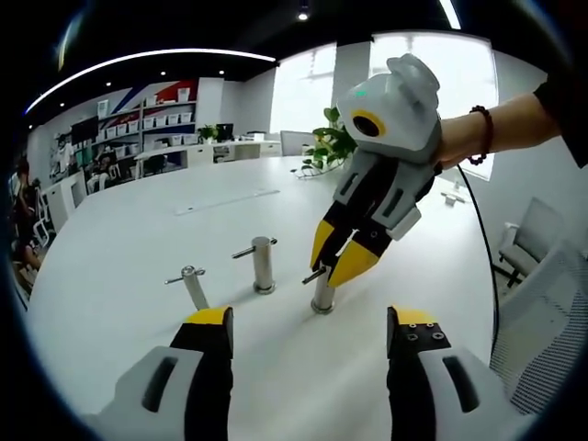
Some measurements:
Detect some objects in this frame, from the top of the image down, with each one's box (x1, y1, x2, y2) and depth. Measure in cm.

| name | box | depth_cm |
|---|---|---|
| white storage bin | [178, 87, 190, 102] | 351.0 |
| green potted plant | [300, 107, 356, 175] | 75.4 |
| black computer monitor | [217, 123, 233, 141] | 322.0 |
| green potted plant | [198, 125, 218, 144] | 279.5 |
| gray mesh chair | [280, 130, 316, 156] | 163.3 |
| white storage bin | [183, 134, 198, 145] | 405.8 |
| white storage bin | [171, 135, 182, 146] | 386.0 |

